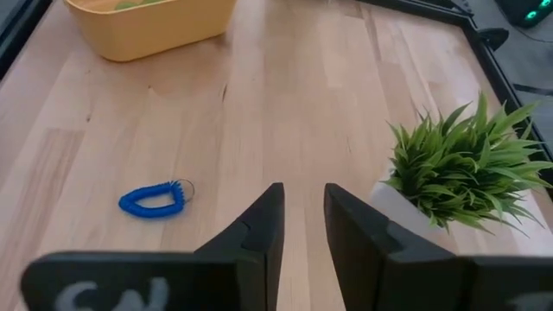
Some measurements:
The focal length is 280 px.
would 30 cm of forward travel leave the gripper short of the blue spring keychain
No.

If you want to line up with the blue spring keychain, is it a left or a right move?
Left.

